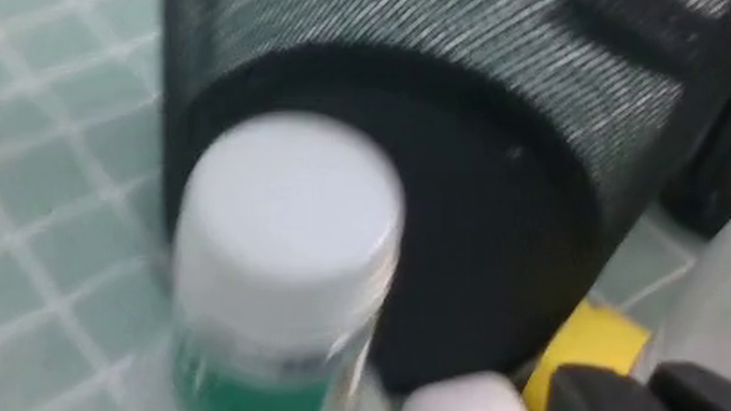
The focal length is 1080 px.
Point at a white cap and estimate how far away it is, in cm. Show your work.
Position in the image: (290, 219)
Opposite edges: (183, 195), (395, 266)
Span in the image = sqrt((395 - 183)^2 + (266 - 195)^2) = 224 px
True span: about 4.1 cm
Depth = focal length * true span / span in the image = 1080 * 4.1 / 224 = 19.8 cm
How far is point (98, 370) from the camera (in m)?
0.406
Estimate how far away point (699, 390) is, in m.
0.102
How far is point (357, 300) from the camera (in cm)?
19.7
